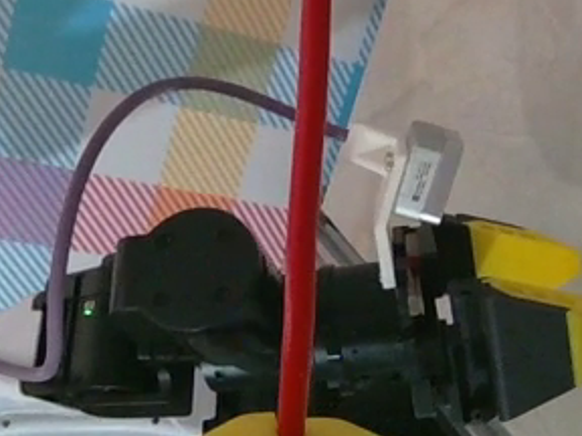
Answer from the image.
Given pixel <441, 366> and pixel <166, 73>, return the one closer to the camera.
Pixel <441, 366>, by the look of it.
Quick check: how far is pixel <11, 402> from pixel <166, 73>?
Best guess: 0.413 m.
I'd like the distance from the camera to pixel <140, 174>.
0.818 m, roughly.
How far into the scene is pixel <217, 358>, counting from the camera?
0.349 m from the camera.
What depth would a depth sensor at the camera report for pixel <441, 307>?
Estimated at 0.362 m.
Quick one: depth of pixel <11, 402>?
I'd say 0.455 m.
